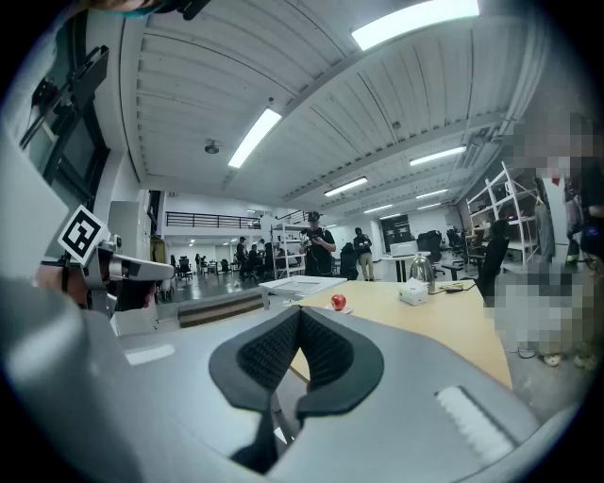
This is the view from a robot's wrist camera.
Question: I wonder if the apple at 338,301 is further away from the camera than point 195,324.
Answer: nope

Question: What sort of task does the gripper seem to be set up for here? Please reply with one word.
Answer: Grasping

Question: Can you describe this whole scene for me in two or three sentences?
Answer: A dark, ridged gripper points into a large indoor workspace with a white corrugated ceiling and long bright lights. Ahead of it is a light wooden table holding a round red item, a small white box and a metal kettle. Several people stand further back, with shelves, chairs and a railed upper level around the room.

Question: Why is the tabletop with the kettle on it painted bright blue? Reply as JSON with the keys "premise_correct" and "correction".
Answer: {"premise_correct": false, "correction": "The tabletop is not bright blue; it is a light wood or tan colour."}

Question: What's the extra depth of point 285,151 beyond point 228,146? Use feet.
Answer: 1.2

